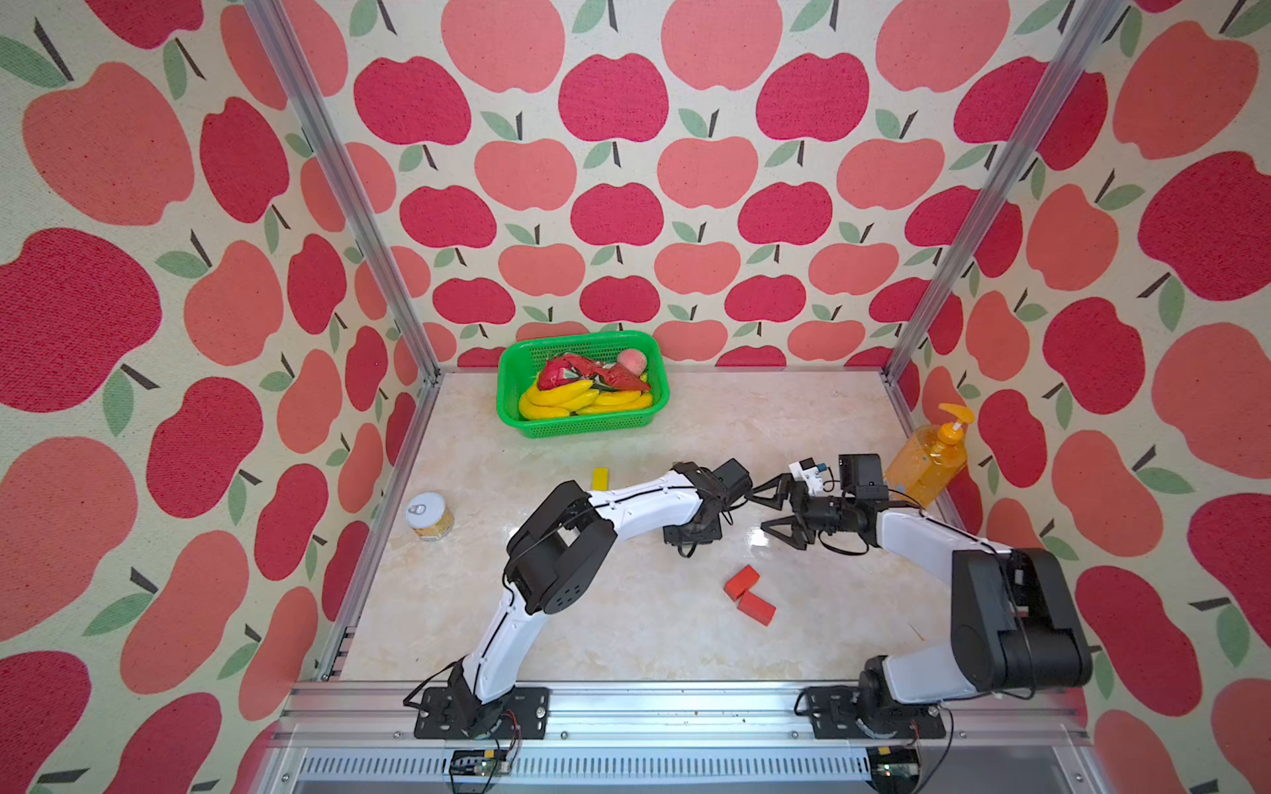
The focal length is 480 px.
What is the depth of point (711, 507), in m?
0.691
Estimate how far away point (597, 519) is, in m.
0.550
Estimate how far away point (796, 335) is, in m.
1.207
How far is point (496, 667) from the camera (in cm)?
60.9
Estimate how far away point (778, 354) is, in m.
1.253
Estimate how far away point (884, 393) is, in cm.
119.4
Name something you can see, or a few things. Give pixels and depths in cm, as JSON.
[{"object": "aluminium front rail", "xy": [1011, 748], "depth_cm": 77.7}, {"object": "small tin can", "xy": [427, 513], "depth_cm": 91.8}, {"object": "green plastic basket", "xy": [522, 358], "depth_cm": 115.3}, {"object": "yellow banana bunch", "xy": [568, 399], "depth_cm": 106.4}, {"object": "red snack bag", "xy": [570, 369], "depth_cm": 109.9}, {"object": "pink peach", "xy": [635, 359], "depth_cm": 115.6}]
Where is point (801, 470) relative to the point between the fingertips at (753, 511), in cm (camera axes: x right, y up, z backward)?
8.8, 7.6, 0.1
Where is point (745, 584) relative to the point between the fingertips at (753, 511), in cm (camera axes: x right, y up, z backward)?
-1.8, -12.9, 1.1
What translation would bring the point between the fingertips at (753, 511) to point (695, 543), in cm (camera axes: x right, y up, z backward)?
-11.5, -3.9, 7.1
